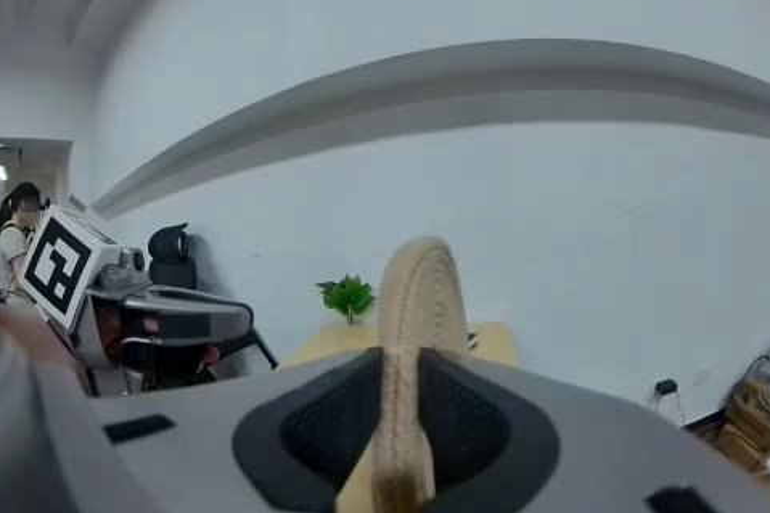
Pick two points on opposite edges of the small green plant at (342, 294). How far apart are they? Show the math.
Actual span ≈ 14.0 cm
Opposite edges: (329, 308), (359, 278)
Span in the image = √((359 - 329)² + (308 - 278)²) = 42 px
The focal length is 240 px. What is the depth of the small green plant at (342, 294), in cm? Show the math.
Depth = focal length · actual span / span in the image = 240 · 14.0 / 42 = 80.0 cm
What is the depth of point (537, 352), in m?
0.676
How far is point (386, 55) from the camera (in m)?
0.532
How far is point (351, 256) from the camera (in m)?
0.792
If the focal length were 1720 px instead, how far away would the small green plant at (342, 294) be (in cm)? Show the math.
Depth = focal length · actual span / span in the image = 1720 · 14.0 / 42 = 573.3 cm
